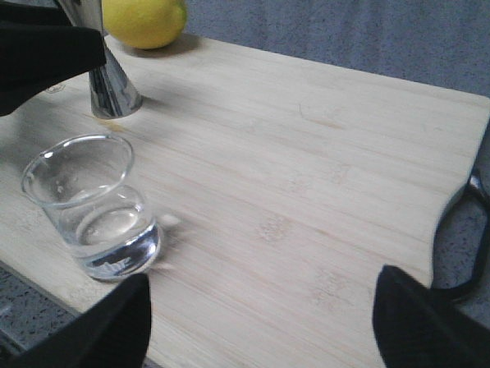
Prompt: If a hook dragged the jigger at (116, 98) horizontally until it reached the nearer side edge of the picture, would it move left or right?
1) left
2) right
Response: 1) left

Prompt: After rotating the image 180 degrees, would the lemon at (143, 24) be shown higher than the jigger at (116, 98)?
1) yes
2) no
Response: 2) no

